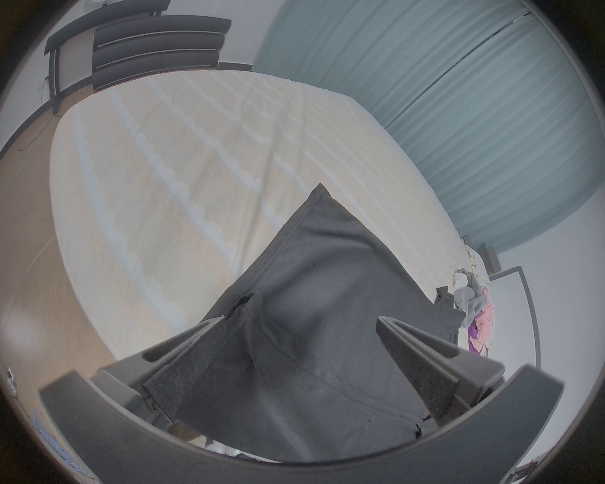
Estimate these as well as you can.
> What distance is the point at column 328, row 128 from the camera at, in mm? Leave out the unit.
386
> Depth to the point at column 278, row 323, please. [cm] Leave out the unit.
14.3
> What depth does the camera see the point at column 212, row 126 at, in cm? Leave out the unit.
19.9
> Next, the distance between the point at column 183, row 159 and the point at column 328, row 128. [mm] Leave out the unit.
376
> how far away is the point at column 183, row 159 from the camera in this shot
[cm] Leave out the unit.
15.7
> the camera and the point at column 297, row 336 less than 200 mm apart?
yep
